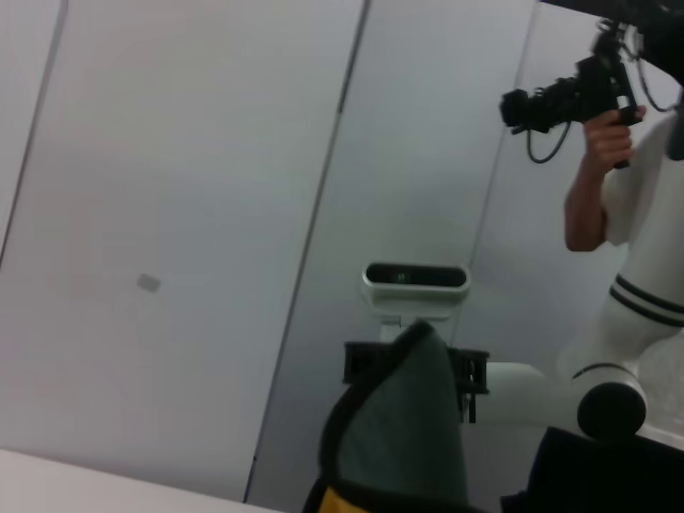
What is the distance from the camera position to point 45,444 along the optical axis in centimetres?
88.6

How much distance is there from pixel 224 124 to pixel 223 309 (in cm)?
25.7

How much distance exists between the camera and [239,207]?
0.91 meters

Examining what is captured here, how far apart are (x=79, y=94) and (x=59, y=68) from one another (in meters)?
0.04

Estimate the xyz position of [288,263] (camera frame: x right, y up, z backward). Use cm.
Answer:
(-6.7, -0.6, -93.3)

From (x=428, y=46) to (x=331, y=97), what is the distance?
16.7cm

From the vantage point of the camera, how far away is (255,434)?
940mm

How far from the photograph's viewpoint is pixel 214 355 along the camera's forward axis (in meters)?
0.92

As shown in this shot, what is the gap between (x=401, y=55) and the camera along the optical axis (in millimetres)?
950

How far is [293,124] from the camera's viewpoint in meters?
0.91

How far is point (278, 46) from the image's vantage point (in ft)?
2.94

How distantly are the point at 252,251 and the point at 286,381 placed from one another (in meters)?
0.20

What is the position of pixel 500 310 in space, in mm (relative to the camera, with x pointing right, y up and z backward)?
(256, -79, -1008)

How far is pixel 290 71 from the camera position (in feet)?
2.96
